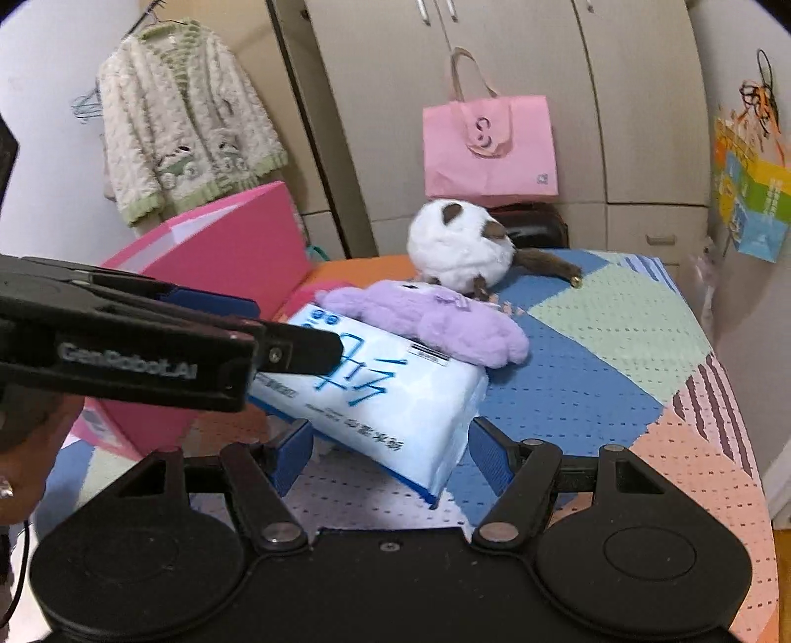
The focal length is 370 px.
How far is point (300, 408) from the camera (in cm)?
16.9
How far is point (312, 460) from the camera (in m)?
0.19
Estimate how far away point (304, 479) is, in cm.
17.8
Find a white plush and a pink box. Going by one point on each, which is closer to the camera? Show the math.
White plush: at (451, 253), depth ~ 26.1 cm
Pink box: at (240, 246), depth ~ 29.5 cm
Comparison: 26.1 < 29.5
Closer to the camera: white plush
